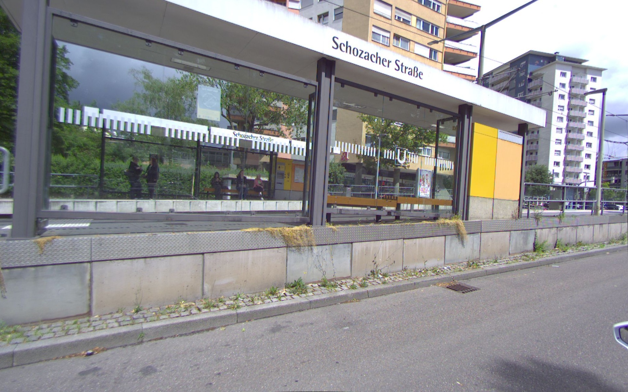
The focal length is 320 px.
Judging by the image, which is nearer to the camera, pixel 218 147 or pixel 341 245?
pixel 341 245

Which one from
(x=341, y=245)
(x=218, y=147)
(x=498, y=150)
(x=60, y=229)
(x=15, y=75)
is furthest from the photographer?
(x=218, y=147)

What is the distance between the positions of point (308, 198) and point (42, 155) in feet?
11.1

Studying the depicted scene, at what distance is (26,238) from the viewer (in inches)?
128

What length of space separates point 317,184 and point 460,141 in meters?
3.70

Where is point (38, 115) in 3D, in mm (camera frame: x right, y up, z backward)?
(-2928, 838, -3388)

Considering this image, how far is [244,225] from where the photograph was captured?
4726 mm

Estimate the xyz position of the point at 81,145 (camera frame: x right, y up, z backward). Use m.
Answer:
(-20.95, 4.51, -28.71)

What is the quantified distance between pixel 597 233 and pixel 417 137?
2032 cm

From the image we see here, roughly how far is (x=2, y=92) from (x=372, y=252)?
1104 inches

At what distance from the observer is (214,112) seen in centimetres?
430

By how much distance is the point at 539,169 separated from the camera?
67666 millimetres

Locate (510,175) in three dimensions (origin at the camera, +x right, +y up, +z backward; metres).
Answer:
(4.75, 0.53, -7.88)

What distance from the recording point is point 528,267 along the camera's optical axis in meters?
6.89

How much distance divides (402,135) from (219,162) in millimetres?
33280

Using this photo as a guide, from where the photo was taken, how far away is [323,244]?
16.7 ft

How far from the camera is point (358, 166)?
3420 centimetres

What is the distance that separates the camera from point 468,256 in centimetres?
698

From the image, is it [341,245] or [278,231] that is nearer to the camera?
[278,231]

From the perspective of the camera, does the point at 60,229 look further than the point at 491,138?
No

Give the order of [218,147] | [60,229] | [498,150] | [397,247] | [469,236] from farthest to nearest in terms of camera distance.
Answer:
1. [218,147]
2. [498,150]
3. [469,236]
4. [397,247]
5. [60,229]

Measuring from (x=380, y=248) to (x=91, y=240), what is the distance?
425 cm

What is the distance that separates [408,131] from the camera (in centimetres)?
3209
